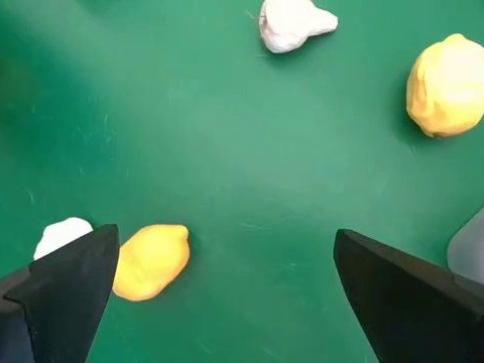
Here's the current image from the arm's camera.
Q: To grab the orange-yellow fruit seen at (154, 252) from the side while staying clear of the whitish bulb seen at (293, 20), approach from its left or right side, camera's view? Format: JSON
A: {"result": "left"}
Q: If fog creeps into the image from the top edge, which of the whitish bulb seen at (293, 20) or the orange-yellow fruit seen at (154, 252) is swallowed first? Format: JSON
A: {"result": "the whitish bulb"}
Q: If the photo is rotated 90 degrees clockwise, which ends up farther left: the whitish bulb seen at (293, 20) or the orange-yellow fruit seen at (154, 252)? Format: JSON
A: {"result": "the orange-yellow fruit"}
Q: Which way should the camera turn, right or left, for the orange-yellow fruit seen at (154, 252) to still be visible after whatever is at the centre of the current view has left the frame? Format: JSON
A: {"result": "left"}
